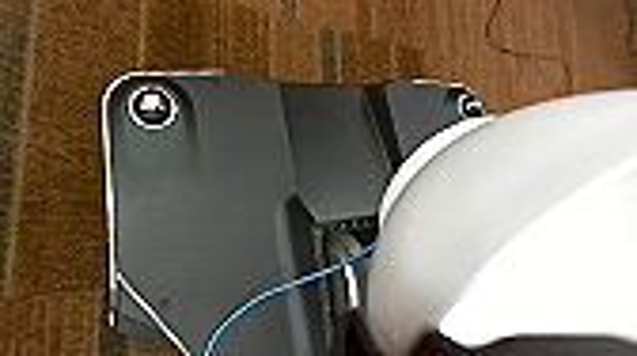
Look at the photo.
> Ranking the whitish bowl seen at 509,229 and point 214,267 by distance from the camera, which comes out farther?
It's point 214,267.
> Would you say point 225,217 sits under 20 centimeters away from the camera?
no
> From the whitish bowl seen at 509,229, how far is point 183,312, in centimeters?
36.8 centimeters or so.
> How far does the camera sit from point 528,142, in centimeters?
That's 12.6 centimeters.
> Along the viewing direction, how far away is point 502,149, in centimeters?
13.0 centimeters.
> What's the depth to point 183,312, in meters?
Roughly 0.379 meters.
